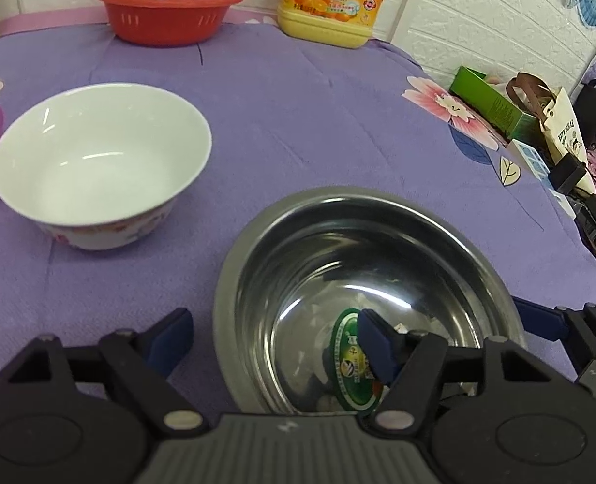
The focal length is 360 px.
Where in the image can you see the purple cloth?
[304, 113]

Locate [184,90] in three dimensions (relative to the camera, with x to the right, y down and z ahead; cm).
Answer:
(-9.8, -13.1, 28.2)

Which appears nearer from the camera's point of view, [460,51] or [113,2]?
[113,2]

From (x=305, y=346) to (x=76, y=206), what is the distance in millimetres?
138

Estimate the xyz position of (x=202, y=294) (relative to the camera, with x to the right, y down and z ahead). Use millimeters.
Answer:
(-46, 25, 168)

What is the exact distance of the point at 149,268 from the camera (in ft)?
0.551

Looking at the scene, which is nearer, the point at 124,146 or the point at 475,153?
the point at 124,146

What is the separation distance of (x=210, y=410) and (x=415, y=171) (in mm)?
241

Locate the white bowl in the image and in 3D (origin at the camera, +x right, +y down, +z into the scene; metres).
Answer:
(101, 162), at (-0.114, -0.046, 0.184)

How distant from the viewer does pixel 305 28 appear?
433mm

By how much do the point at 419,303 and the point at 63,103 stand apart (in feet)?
0.725

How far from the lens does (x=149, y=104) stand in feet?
0.595

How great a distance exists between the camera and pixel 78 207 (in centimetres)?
16.6

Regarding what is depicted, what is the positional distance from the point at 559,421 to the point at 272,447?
0.186 feet

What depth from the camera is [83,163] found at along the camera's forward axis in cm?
17.8

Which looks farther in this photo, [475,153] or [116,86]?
[475,153]

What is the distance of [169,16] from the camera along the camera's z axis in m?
0.295

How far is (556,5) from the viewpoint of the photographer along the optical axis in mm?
593

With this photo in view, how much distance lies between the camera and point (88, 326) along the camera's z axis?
0.140 meters
